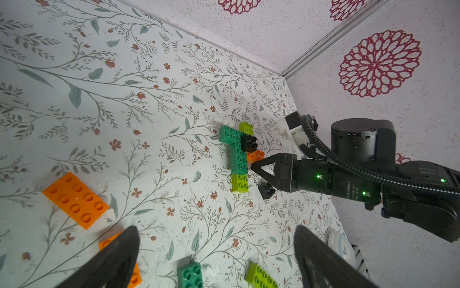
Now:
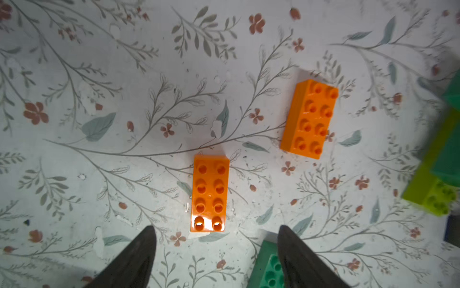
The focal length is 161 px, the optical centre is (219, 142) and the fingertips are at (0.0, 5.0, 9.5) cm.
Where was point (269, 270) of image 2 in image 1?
[186, 284]
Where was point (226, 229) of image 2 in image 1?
[146, 282]
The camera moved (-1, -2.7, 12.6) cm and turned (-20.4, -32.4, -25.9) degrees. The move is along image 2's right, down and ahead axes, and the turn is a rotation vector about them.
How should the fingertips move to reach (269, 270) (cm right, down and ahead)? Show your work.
Match in image 1: (186, 284)
Lens distortion: small
With the camera's turn undone = (186, 284) rotated by (20.4, 32.4, 25.9) degrees = (239, 198)
Parallax in y = 198 - 270 = -72 px
Pixels from centre = 198 - 142 = 56 px
Depth = (focal length * move down - pixels from centre * move ahead) / parallax = (161 * (-2.7) - 56 * 12.6) / (-72) = (-434.7 - 705.6) / (-72) = -1140.3 / (-72) = 15.8 cm
Right of the camera ~ 5.0 cm
Down from the camera ~ 11.8 cm
From the fingertips = (right, down, depth) - fingertips = (5.0, 11.8, 15.8) - (0.0, 5.0, 9.5) = (5.0, 6.8, 6.3) cm
Between the fingers? no
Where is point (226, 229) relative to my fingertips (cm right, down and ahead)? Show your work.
Match in image 1: (146, 282)
Lens distortion: small
With the camera's turn undone = (146, 282) rotated by (20.4, 32.4, 25.9) degrees = (216, 178)
Parallax in y = 178 - 229 = -51 px
Pixels from centre = 178 - 142 = 36 px
Depth = (focal length * move down - pixels from centre * move ahead) / parallax = (161 * (-2.7) - 36 * 12.6) / (-51) = (-434.7 - 453.6) / (-51) = -888.3 / (-51) = 17.4 cm
Right of the camera ~ 0.8 cm
Down from the camera ~ 8.8 cm
From the fingertips = (right, down, depth) - fingertips = (0.8, 8.8, 17.4) - (0.0, 5.0, 9.5) = (0.8, 3.8, 7.9) cm
Between the fingers? no
